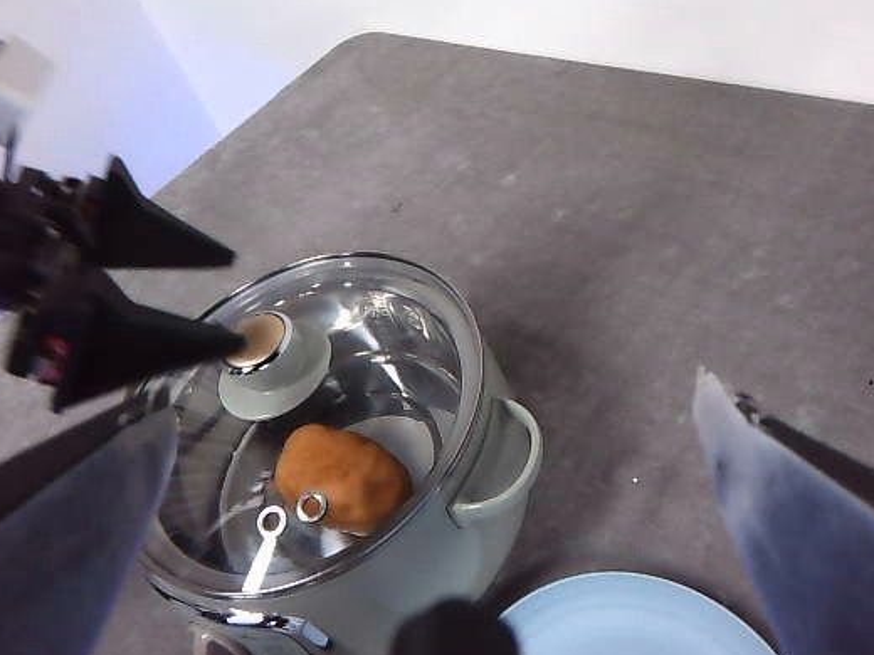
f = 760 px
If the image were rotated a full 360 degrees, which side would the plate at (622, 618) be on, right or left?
Right.
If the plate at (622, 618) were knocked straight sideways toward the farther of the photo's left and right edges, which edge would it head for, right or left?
Left.
